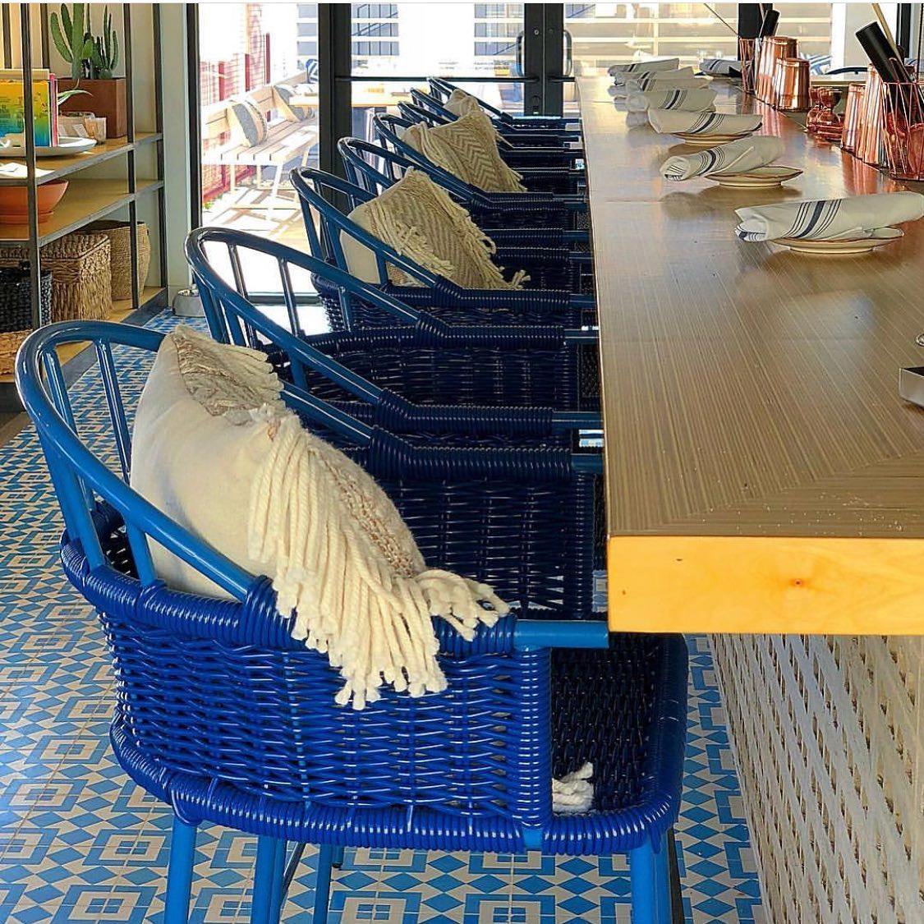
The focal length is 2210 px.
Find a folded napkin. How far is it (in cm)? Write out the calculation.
Position in the image: (724, 158)
Endpoints: (660, 172), (782, 146)
Size in the image = sqrt((782 - 660)^2 + (172 - 146)^2) = 125 px
Real size: about 24.1 cm
Depth = focal length * real size / size in the image = 2210 * 24.1 / 125 = 426.1 cm
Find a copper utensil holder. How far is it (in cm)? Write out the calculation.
Position in the image: (872, 123)
Endpoints: (871, 65), (871, 163)
Size in the image = 163 - 65 = 98 px
Real size: about 19.9 cm
Depth = focal length * real size / size in the image = 2210 * 19.9 / 98 = 448.8 cm
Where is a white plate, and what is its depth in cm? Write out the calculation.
Position in the image: (843, 243)
Endpoints: (771, 242), (903, 236)
Size in the image = sqrt((903 - 771)^2 + (242 - 236)^2) = 132 px
Real size: about 21.6 cm
Depth = focal length * real size / size in the image = 2210 * 21.6 / 132 = 361.6 cm
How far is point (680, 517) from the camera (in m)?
2.567
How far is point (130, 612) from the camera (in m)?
3.005
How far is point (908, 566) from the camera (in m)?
2.526
